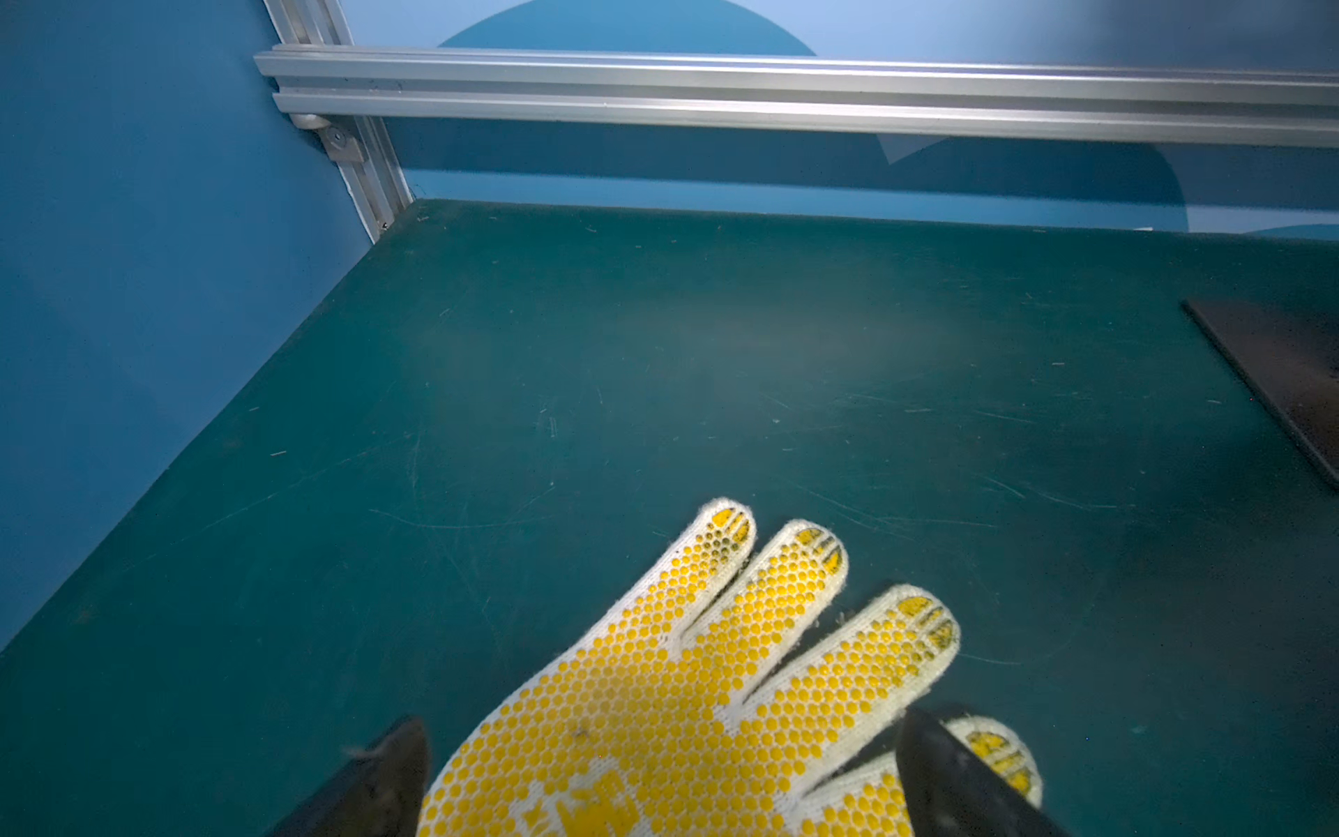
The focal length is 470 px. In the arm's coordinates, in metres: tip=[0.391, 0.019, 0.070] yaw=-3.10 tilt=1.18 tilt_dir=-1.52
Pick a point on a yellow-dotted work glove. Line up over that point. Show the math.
Yellow-dotted work glove: at (653, 736)
Where the gripper would land: (661, 776)
Offset right in the picture ≈ -0.003 m
Offset up in the picture ≈ 0.010 m
Picture right, in the arm's axes = (cos(yaw), sin(yaw)) = (cos(-3.10), sin(-3.10)) = (-0.999, -0.042)
Picture up, in the arm's axes = (-sin(yaw), cos(yaw)) = (0.042, -0.999)
Move = offset right × picture right + offset up × picture up = -0.003 × (-0.999, -0.042) + 0.010 × (0.042, -0.999) = (0.003, -0.010) m
Goal = tip + move = (0.391, 0.019) + (0.003, -0.010) = (0.394, 0.009) m
Distance to move = √(0.003² + (-0.010)²) = 0.010 m
Lined up before the move (within 0.02 m)? 0.010 < 0.02, so yes
